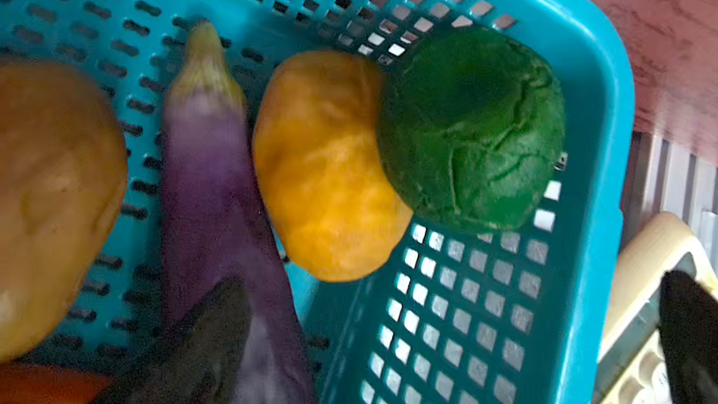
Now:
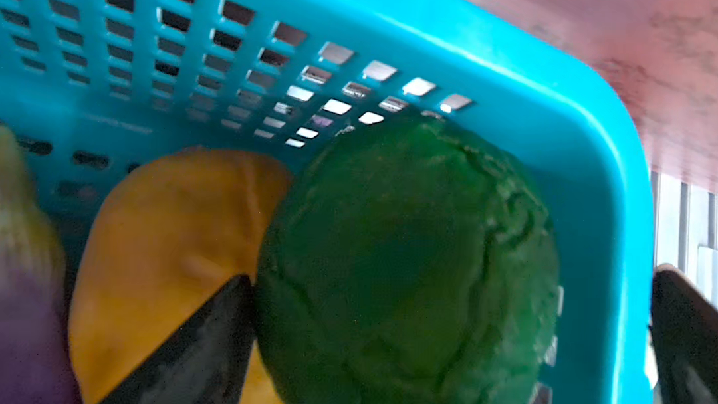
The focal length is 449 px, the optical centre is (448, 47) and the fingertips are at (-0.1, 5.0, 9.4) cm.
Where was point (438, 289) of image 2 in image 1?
[497, 102]
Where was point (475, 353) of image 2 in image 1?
[518, 135]
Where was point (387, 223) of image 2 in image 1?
[464, 73]
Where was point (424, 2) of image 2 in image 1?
out of view
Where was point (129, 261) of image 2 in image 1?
[292, 101]
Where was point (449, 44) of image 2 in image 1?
out of view
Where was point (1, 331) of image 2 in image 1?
[218, 135]
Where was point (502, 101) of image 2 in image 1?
[535, 21]
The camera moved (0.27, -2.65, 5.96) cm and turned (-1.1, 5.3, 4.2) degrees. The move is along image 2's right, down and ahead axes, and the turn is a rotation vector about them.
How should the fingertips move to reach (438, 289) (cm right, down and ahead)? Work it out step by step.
In image 1: (497, 102)
Lens distortion: small
Corrected for the turn = (497, 102) rotated by (1.1, -5.3, -4.2) degrees = (459, 91)
Shift in y = 91 - 289 = -198 px
Pixels from centre = 91 - 47 = 44 px
Depth = (focal length · move down - pixels from centre · move ahead) / shift = (449 · (-2.65) - 44 · 5.96) / (-198) = (-1189.85 - 262.24) / (-198) = -1452.09 / (-198) = 7.3 cm
Right of the camera ≈ -0.2 cm
Down from the camera ≈ 3.7 cm
From the fingertips = (right, down, depth) - fingertips = (-0.2, 3.7, 7.3) - (-0.1, 5.0, 9.4) = (-0.1, -1.3, -2.1) cm
Between the fingers? no
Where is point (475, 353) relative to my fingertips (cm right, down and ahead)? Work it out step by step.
In image 1: (518, 135)
Lens distortion: small
Corrected for the turn = (518, 135) rotated by (1.1, -5.3, -4.2) degrees = (482, 121)
Shift in y = 121 - 353 = -232 px
Pixels from centre = 121 - 47 = 74 px
Depth = (focal length · move down - pixels from centre · move ahead) / shift = (449 · (-2.65) - 74 · 5.96) / (-232) = (-1189.85 - 441.04) / (-232) = -1630.89 / (-232) = 7.0 cm
Right of the camera ≈ 0.4 cm
Down from the camera ≈ 4.5 cm
From the fingertips = (right, down, depth) - fingertips = (0.4, 4.5, 7.0) - (-0.1, 5.0, 9.4) = (0.5, -0.5, -2.4) cm
Between the fingers? maybe
